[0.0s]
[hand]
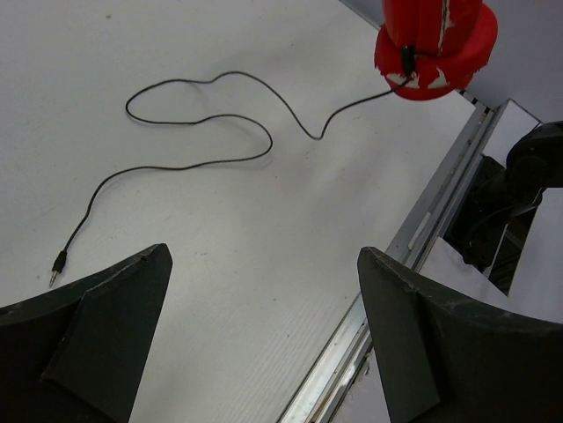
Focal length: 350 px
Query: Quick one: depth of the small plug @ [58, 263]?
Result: 0.312 m from the camera.
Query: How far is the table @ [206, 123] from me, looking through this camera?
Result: It's about 0.432 m away.
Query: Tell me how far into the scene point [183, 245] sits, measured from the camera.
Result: 0.356 m or so.
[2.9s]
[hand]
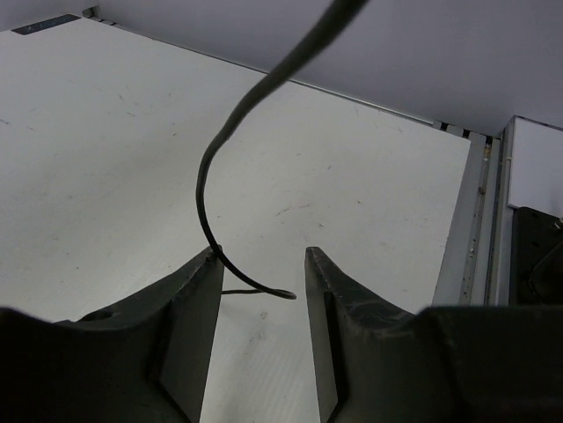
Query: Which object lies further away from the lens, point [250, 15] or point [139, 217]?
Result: The more distant is point [250, 15].
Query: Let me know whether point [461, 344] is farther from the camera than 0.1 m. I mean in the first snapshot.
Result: No.
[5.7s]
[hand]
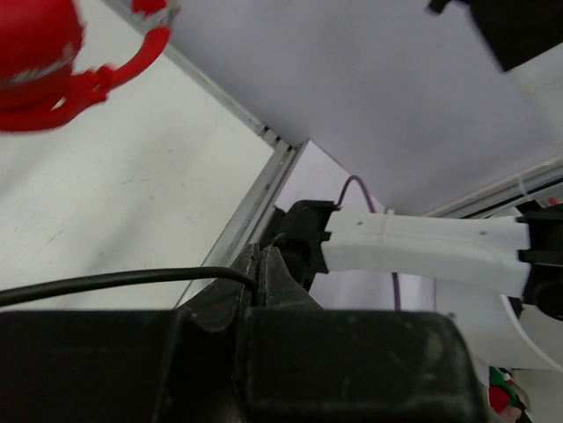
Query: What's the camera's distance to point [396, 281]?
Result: I'd say 0.661 m.
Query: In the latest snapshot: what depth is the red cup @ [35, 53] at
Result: It's roughly 0.124 m from the lens.
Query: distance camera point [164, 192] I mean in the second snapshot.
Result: Somewhere near 0.323 m.
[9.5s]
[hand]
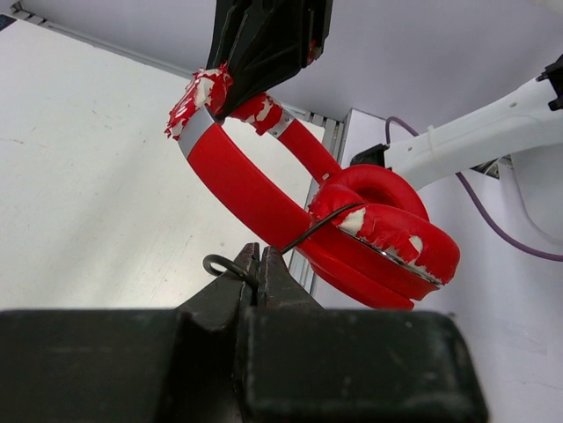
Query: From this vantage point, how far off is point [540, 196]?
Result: Depth: 0.691 m.
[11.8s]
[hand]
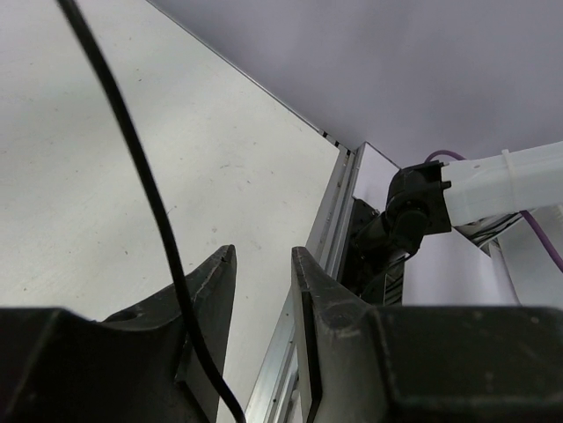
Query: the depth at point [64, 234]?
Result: It's 0.291 m away.
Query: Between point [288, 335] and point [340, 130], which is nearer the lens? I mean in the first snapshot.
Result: Closer: point [288, 335]
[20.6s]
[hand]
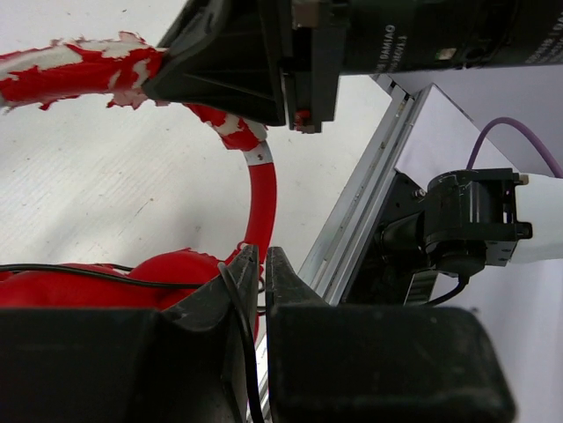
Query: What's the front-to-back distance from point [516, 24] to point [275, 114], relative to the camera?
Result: Approximately 0.059 m.
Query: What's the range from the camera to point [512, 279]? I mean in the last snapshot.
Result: About 0.502 m from the camera.
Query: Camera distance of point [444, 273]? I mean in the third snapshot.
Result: It's roughly 0.349 m from the lens.
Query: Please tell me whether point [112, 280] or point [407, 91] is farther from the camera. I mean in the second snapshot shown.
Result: Point [407, 91] is the more distant one.
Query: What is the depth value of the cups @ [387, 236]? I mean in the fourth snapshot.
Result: About 0.157 m.
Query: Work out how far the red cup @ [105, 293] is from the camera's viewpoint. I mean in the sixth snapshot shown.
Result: That's 0.156 m.
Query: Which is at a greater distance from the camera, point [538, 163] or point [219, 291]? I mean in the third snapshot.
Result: The farther one is point [538, 163].
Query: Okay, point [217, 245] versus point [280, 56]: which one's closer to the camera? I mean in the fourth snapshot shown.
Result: point [280, 56]
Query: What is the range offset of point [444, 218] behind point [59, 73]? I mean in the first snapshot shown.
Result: Point [444, 218] sits 0.076 m further back.
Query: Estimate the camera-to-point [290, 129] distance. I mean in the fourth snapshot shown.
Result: I'd estimate 0.296 m.
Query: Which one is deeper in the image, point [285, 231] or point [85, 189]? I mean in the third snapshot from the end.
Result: That's point [85, 189].
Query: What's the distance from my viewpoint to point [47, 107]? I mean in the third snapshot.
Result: 0.148 m.
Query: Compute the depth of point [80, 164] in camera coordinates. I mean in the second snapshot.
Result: Point [80, 164] sits about 0.341 m away.
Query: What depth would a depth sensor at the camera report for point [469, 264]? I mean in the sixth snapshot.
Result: Depth: 0.290 m.
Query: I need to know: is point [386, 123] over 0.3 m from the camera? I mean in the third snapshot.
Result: Yes.
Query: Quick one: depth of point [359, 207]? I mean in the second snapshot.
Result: I'd say 0.330 m.
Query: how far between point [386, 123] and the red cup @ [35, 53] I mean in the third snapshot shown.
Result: Around 0.564 m.
